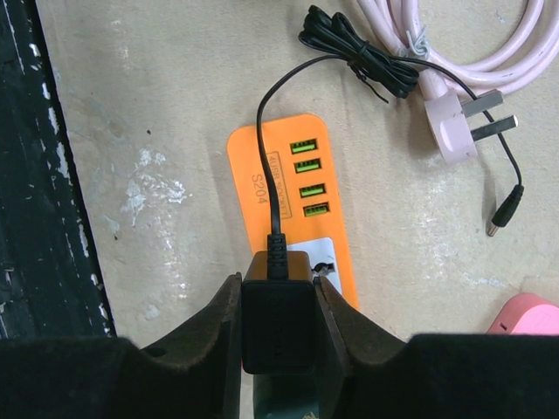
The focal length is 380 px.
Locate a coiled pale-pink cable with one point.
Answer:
(477, 52)

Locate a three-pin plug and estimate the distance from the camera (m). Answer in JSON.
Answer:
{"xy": [453, 131], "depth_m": 0.179}

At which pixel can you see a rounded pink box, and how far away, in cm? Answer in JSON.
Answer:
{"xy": [541, 322], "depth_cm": 22.1}

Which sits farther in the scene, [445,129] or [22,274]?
[22,274]

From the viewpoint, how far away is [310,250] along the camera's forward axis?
19.2 centimetres

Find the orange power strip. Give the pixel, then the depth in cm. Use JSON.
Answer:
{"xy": [258, 175], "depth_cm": 18.3}

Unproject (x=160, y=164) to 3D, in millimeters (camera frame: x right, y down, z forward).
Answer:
(-66, -25, 211)

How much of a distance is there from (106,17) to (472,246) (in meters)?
0.240

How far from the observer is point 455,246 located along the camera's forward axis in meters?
0.226

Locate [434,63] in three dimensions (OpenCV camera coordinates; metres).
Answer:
(0.078, -0.074, 0.189)

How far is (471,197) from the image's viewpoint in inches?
8.65

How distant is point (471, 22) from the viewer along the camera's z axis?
199 mm

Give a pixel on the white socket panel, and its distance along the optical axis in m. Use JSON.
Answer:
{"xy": [327, 255], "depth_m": 0.193}

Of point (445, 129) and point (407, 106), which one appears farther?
point (407, 106)

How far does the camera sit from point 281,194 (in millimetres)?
185

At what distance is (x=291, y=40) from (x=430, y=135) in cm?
9.2

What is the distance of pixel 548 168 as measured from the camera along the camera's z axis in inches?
8.55

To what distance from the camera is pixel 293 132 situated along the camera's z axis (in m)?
0.180

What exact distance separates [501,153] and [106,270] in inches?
9.40

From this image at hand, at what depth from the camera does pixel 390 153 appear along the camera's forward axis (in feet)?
0.699

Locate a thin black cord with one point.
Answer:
(259, 117)

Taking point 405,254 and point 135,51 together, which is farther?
point 405,254

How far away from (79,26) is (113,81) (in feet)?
0.100
